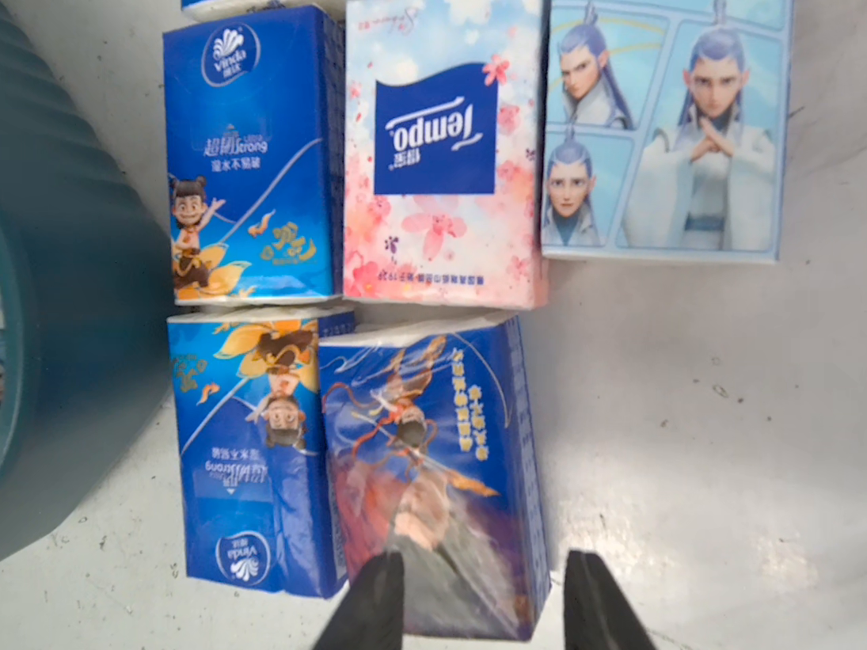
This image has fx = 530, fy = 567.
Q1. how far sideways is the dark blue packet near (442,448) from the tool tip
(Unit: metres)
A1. left by 0.011

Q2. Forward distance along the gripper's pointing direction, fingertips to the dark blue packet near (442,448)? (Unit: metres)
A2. 0.038

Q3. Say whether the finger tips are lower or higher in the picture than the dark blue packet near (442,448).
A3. lower

